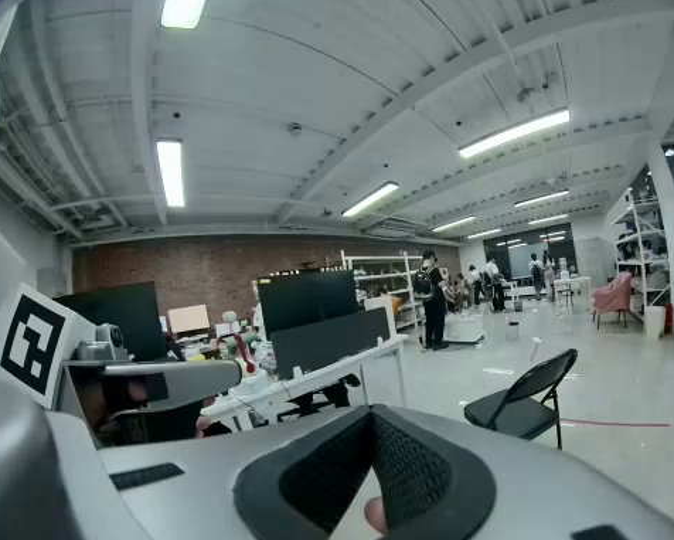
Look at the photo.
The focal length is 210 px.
**Question:** Judging by depth only, is point <497, 169> nearer to the viewer than point <353, 323>? (Y/N)
**Answer:** N

**Question:** Judging by depth only, is point <384, 316> nearer to the viewer than point <191, 203>? (Y/N)
**Answer:** Y

**Question:** Judging by depth only, is point <479, 203> nearer to the viewer than point <483, 381>? (Y/N)
**Answer:** N

**Question:** I want to know how far point <213, 172> is from the camera. Measure in cm. Round it. Number only.
**Answer:** 255

**Question:** how far is it point <353, 323> to point <497, 169>
Measure in cm. Round it. Number only.
**Answer:** 328

